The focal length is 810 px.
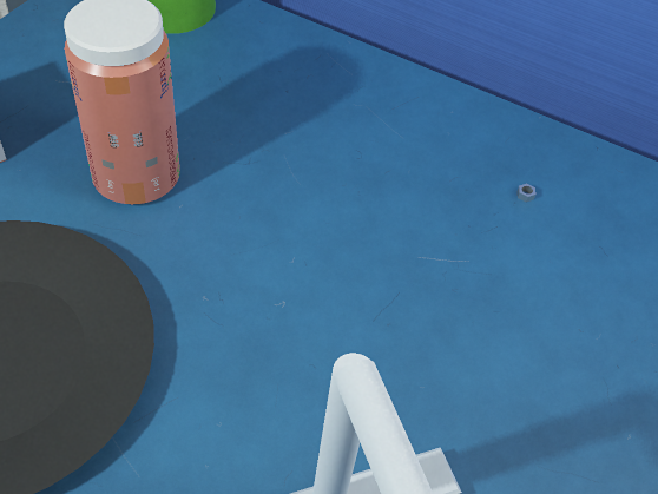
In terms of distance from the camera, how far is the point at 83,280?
0.557 m

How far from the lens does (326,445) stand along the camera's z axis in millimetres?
393

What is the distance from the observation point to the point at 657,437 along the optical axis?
529 millimetres

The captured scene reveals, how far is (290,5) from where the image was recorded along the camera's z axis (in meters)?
0.849

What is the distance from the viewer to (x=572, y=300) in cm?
59.4

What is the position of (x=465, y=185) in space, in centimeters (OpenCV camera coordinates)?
(11.0, -5.0, 65.8)

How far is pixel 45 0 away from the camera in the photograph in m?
0.771

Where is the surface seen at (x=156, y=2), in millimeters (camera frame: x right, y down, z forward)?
(-157, -222, 728)

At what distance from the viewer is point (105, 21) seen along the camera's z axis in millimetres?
519

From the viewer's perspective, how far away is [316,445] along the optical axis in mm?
506

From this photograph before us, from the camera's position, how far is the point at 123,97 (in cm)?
52.9

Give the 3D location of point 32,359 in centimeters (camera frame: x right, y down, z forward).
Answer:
(-19.4, 7.3, 52.3)

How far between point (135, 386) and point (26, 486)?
3.35 inches
